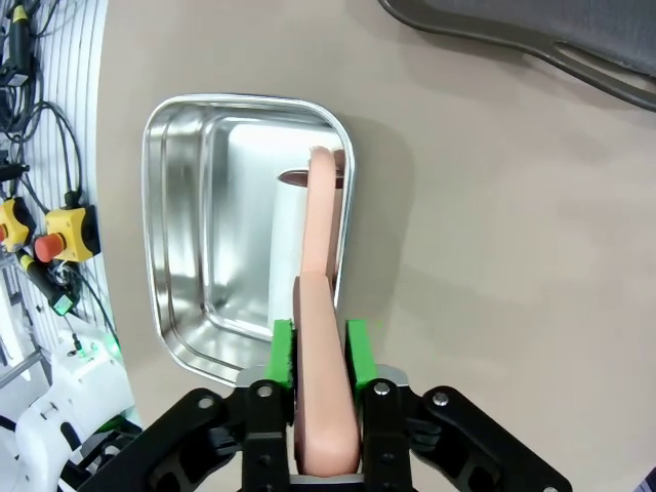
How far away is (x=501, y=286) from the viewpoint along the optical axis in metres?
0.222

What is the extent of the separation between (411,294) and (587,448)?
227mm

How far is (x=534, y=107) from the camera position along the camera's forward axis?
182 millimetres

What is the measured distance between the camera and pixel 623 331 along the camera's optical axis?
0.666ft

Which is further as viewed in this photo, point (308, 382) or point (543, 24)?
point (543, 24)

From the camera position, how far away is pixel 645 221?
0.178m

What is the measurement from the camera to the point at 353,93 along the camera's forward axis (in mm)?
210

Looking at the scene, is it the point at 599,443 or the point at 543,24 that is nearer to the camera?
the point at 543,24

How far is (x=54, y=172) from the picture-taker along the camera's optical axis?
506 mm

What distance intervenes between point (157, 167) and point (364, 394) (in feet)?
0.601

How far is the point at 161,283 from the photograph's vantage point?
23.8cm

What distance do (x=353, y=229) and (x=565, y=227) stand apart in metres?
0.137

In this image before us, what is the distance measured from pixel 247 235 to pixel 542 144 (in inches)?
8.07

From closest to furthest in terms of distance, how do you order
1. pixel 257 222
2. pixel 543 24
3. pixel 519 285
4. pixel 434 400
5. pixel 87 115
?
pixel 434 400 < pixel 543 24 < pixel 519 285 < pixel 257 222 < pixel 87 115

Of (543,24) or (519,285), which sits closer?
(543,24)

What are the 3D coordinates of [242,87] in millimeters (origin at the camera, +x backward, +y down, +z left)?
(-228, -110, 58)

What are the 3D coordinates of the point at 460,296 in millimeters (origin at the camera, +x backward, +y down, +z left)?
(-232, 29, -86)

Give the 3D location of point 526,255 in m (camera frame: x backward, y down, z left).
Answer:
(-0.211, 0.002, -0.124)

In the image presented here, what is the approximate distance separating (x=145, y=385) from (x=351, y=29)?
39.6cm

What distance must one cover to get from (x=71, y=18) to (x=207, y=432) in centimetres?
64.8

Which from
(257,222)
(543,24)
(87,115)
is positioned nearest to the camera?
(543,24)

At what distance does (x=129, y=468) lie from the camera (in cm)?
7.0

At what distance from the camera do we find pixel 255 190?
0.249m
